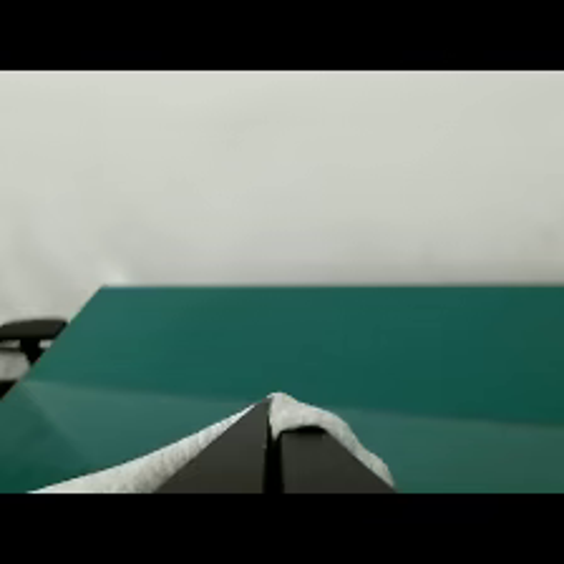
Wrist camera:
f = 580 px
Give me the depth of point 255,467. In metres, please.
0.116 m
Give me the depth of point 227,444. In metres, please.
0.125 m
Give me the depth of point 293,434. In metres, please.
0.131 m
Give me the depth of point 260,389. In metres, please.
0.821 m
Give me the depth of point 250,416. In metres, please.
0.142 m
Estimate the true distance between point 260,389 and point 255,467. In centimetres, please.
71.0 cm
